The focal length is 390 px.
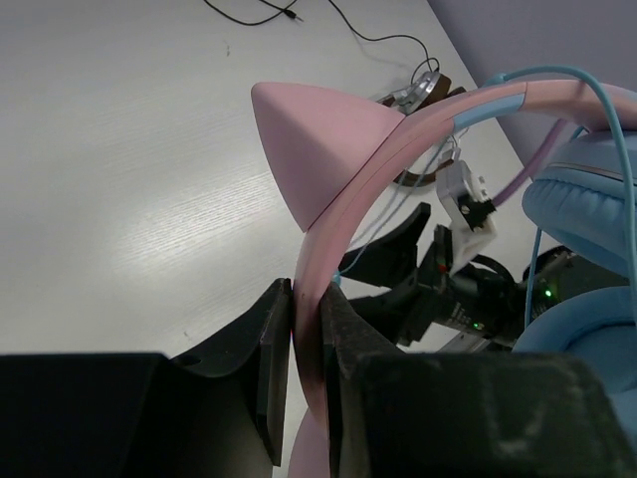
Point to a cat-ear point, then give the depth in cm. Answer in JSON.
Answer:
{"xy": [318, 139], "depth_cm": 11.7}

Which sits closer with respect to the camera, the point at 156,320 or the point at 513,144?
the point at 156,320

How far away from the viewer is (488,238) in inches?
11.38

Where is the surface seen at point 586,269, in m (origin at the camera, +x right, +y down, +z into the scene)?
(0.180, 0.017, 0.261)

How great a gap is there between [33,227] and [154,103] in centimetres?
19.8

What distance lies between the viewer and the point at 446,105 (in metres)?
0.11

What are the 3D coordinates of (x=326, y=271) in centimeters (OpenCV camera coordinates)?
(0.2, 0.8, 12.1)

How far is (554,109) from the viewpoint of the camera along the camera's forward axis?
11.9 cm

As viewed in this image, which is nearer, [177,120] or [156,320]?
[156,320]

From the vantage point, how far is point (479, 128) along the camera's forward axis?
2.330 feet

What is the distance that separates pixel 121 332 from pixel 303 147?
359 mm

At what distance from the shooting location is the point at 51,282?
0.38 meters

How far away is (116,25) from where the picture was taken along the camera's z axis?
0.48 metres

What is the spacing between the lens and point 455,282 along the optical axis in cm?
31.3

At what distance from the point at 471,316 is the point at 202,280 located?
286mm

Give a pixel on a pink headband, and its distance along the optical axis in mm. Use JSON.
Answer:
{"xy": [333, 224], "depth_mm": 117}

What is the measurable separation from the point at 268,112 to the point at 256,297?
0.36 metres

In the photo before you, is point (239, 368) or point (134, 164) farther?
point (134, 164)

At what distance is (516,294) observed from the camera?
30.8 cm
